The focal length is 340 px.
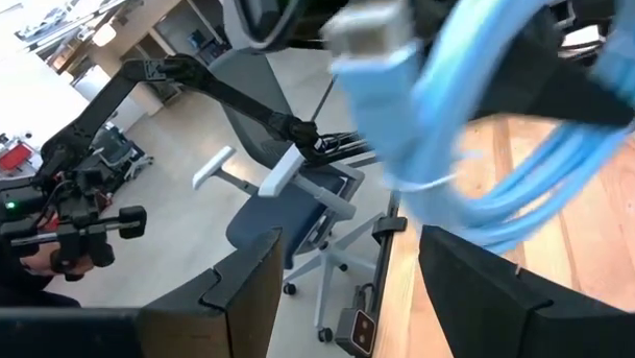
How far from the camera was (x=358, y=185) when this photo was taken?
4.631 ft

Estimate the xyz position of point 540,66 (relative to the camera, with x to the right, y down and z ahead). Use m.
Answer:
(0.098, -0.049, 0.146)

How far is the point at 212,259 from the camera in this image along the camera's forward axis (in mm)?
2532

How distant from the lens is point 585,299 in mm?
61

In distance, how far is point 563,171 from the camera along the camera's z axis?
0.478ft

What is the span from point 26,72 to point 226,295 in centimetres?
585.2

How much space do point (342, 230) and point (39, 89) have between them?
4817 millimetres

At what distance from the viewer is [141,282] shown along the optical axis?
2.941 meters

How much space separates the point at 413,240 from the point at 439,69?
0.467 meters

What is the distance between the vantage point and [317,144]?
0.849 m

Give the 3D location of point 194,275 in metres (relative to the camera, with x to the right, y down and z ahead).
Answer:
(-0.929, 0.725, 2.520)

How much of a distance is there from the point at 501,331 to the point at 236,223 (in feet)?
5.045

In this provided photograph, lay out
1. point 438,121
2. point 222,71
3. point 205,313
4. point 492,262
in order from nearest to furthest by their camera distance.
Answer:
point 205,313
point 492,262
point 438,121
point 222,71

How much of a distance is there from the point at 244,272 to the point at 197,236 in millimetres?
3095

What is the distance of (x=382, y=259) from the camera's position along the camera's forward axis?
537 mm

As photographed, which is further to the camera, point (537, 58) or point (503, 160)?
point (503, 160)

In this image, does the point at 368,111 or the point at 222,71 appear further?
the point at 222,71

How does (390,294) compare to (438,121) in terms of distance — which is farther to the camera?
(390,294)

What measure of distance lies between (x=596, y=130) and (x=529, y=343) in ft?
0.421

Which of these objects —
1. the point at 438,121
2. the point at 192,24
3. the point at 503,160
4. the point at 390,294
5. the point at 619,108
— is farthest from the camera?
the point at 192,24

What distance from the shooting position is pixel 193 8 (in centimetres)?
513.2

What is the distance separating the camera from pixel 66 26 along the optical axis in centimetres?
456.0

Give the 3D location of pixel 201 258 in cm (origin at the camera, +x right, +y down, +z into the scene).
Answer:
(-91.3, 62.6, 263.8)
